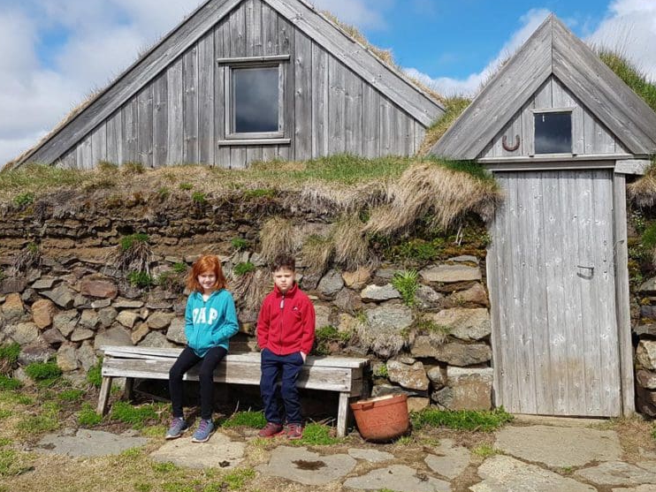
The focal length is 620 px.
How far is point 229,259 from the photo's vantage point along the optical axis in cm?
726

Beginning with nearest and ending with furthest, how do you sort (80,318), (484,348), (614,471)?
(614,471), (484,348), (80,318)

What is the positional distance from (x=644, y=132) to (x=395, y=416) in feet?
13.2

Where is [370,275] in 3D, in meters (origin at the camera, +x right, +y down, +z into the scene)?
(0.47, 0.31, 6.76)

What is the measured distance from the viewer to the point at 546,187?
678 centimetres

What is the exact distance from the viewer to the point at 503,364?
22.3 ft

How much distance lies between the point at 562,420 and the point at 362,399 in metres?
2.09

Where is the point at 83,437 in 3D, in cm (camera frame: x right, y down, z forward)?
(-235, 184, 596)

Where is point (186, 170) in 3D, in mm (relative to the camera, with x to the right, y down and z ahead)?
(-2143, -1150, 9210)

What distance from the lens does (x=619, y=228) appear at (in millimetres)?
6510

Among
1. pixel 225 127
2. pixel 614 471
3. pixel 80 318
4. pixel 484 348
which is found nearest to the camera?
pixel 614 471

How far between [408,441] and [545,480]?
4.30 ft

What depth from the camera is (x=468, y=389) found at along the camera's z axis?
6.41 m

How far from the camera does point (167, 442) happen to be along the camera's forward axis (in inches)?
229

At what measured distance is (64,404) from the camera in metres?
6.91

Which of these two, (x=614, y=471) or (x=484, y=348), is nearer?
(x=614, y=471)

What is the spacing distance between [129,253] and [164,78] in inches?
148

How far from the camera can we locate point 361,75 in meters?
9.28

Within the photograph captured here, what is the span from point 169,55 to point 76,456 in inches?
259

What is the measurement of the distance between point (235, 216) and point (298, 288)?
1288mm

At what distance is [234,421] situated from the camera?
20.7 ft

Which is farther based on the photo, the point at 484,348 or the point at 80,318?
the point at 80,318

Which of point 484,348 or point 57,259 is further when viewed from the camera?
point 57,259
